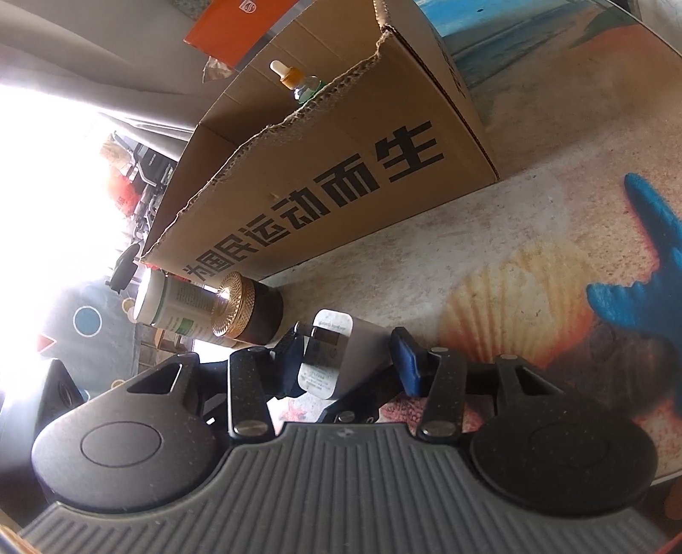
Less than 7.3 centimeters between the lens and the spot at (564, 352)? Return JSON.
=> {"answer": false}
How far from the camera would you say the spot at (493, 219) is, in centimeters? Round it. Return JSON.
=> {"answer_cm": 17}
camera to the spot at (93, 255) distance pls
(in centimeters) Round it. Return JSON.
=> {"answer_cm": 181}
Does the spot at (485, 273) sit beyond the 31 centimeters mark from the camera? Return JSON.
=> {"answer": false}
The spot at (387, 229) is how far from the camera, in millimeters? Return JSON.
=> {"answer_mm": 224}
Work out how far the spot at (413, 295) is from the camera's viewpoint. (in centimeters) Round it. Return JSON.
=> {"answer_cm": 19}
